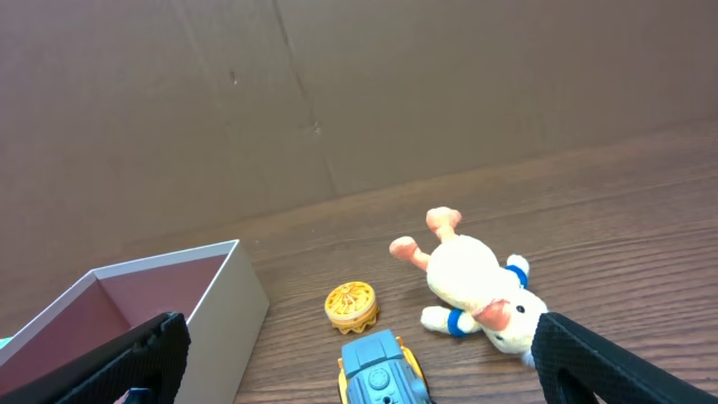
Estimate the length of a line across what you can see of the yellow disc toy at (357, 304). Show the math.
Real size ≈ 4.8 cm
Edge pixels: (330, 319), (375, 296)
Size in pixels = √((375 - 330)² + (319 - 296)²) = 51 px
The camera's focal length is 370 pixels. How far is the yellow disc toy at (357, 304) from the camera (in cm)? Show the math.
Depth = focal length · real size / size in pixels = 370 · 4.8 / 51 = 34.8 cm
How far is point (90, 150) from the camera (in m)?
0.63
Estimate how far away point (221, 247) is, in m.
0.39
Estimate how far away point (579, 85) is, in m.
0.54
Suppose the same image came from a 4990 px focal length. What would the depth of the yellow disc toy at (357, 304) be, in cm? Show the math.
Depth = focal length · real size / size in pixels = 4990 · 4.8 / 51 = 469.6 cm
